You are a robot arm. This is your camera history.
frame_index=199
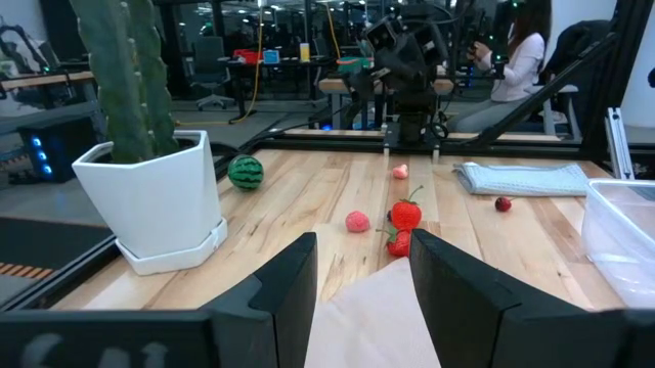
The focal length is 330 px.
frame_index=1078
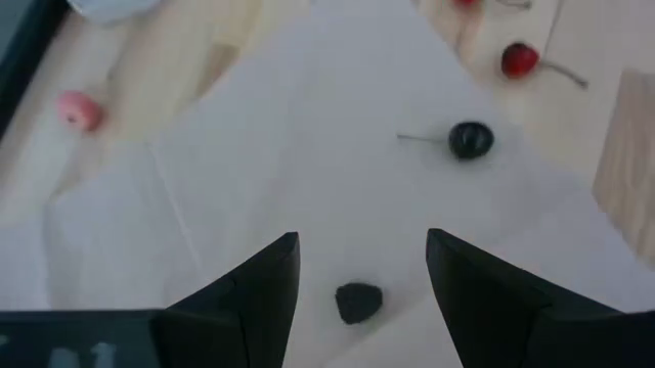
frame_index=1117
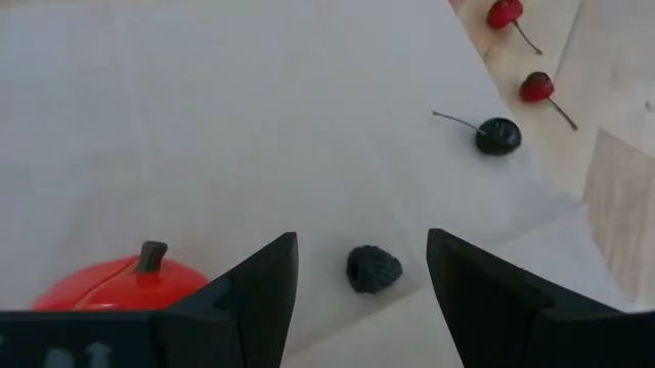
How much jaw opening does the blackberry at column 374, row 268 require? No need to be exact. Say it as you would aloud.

One inch.

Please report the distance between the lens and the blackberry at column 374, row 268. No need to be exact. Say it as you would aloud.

Six inches.

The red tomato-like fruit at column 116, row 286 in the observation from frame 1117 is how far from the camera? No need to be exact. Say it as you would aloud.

Four inches.

